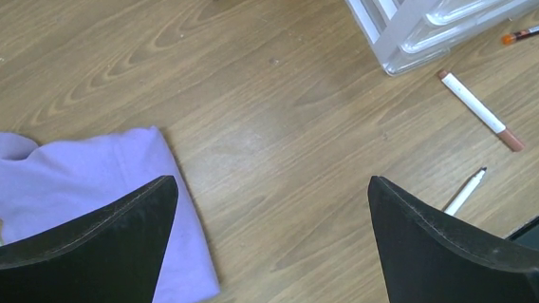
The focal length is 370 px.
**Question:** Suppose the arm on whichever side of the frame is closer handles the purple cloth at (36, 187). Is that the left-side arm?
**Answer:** Yes

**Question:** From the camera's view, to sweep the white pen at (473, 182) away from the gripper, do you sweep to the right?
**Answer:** Yes

